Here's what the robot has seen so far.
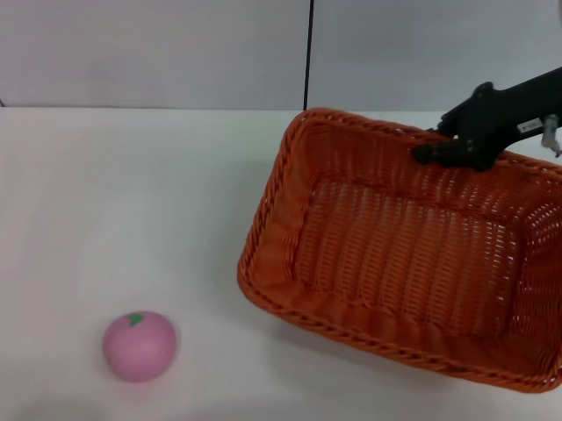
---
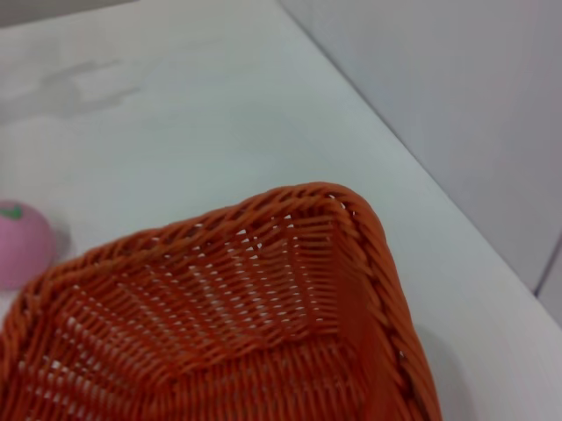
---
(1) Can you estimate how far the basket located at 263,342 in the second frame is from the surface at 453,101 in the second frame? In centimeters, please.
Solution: 21.6
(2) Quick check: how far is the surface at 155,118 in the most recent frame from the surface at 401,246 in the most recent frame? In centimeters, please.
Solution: 27.8
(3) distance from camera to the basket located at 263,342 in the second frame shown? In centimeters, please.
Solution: 35.7
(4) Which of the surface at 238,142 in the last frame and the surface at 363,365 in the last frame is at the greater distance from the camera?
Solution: surface at 238,142 in the last frame
